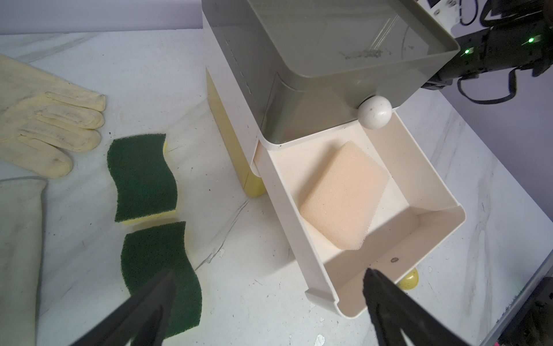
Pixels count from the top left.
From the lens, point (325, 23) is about 16.5 cm away.
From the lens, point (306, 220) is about 23.2 cm away.
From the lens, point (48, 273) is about 21.6 cm away.
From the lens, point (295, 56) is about 13.6 cm away.
